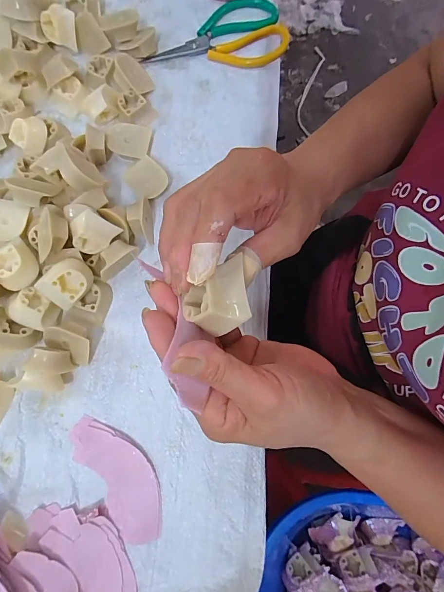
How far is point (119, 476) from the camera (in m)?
0.34
